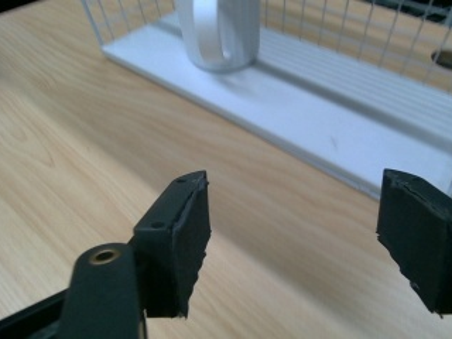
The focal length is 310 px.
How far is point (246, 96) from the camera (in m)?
0.305
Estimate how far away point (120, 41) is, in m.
0.365
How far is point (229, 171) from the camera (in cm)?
26.4
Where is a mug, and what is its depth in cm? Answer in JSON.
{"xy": [218, 33], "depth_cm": 24.7}
